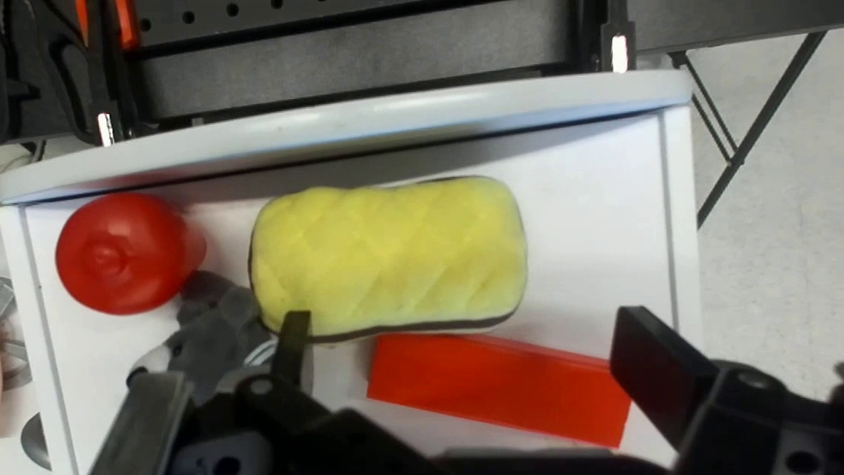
Width-wise, the red block comes in at 3 centimeters.
Width-wise, the red pepper comes in at 4 centimeters.
The distance from the camera to the grey plush comes out to 17 centimeters.
Checking the red pepper against the red block, the one with less depth is the red pepper.
